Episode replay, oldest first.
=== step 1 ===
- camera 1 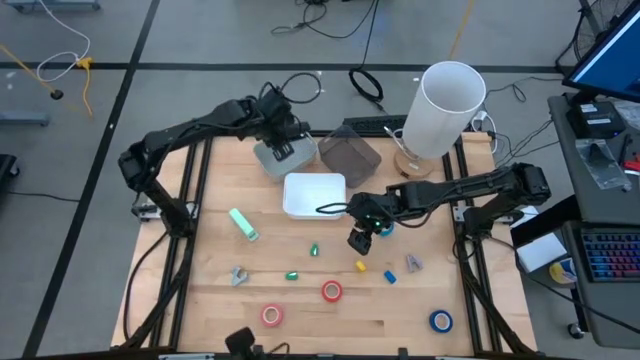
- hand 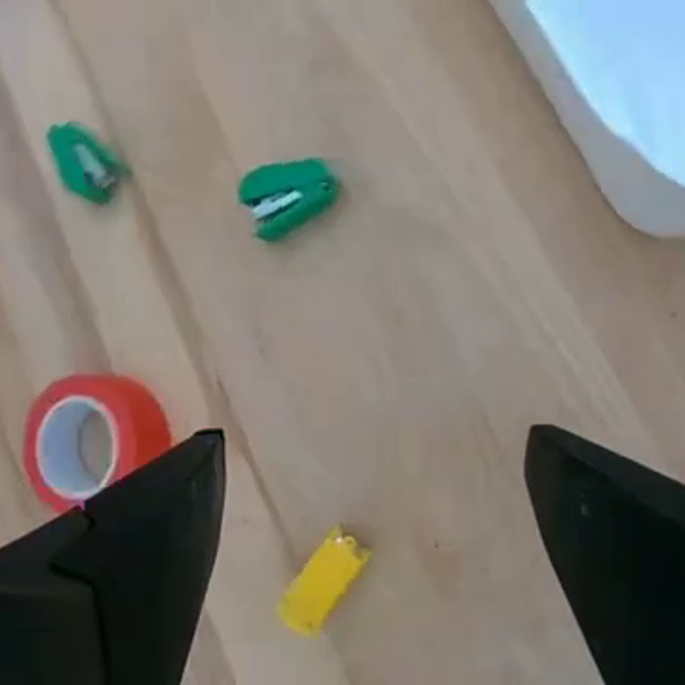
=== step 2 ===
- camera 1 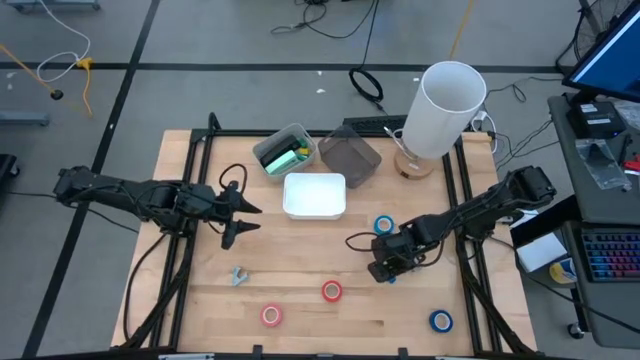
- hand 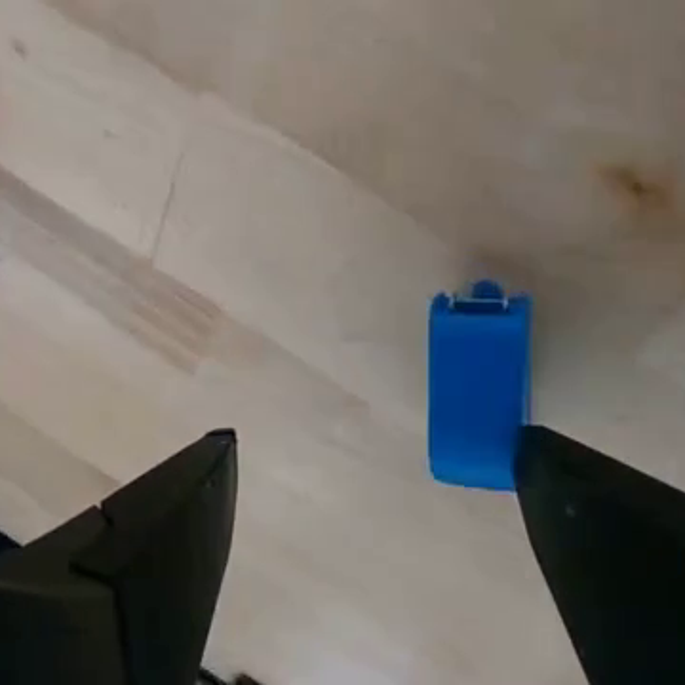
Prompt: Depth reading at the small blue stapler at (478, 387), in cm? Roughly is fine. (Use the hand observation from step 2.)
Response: ~11 centimetres.

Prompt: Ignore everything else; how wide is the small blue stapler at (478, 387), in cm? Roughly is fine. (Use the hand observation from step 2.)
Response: ~2 centimetres.

